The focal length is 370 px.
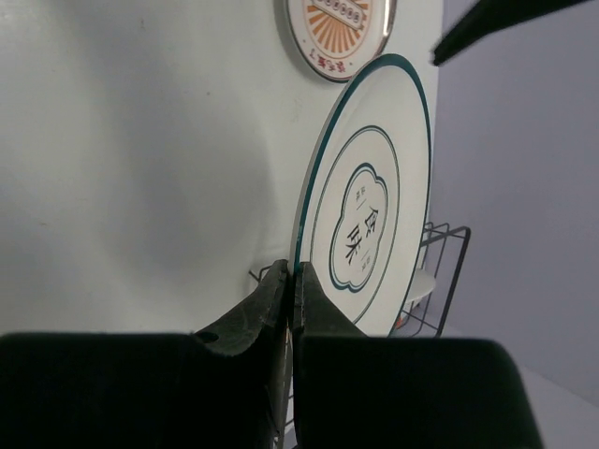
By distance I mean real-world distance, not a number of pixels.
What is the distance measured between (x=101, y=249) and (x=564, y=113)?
597 mm

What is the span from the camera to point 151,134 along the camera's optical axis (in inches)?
12.68

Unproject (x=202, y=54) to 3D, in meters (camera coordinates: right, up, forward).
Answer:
(-0.095, 0.151, 0.329)

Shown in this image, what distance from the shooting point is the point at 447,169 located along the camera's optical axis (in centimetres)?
68.0

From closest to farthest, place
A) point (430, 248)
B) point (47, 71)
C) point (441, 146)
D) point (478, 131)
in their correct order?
point (47, 71) < point (478, 131) < point (441, 146) < point (430, 248)

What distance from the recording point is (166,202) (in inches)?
13.92

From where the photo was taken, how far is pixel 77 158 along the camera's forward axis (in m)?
0.289

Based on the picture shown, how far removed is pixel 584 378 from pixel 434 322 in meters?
0.295

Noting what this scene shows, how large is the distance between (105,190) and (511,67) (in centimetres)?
55.2

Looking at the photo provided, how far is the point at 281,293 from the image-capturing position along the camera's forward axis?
0.344 feet

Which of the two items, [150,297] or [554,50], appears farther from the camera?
[554,50]

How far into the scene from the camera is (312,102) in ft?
1.429

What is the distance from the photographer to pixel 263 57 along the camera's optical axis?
0.371 metres

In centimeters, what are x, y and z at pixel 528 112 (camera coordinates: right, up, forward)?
(32.6, 16.2, 53.8)

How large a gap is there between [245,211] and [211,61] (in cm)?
16.3

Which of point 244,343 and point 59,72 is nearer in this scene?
point 244,343

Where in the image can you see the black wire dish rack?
(440, 271)

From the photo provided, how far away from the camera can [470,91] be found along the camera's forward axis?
58.5 cm
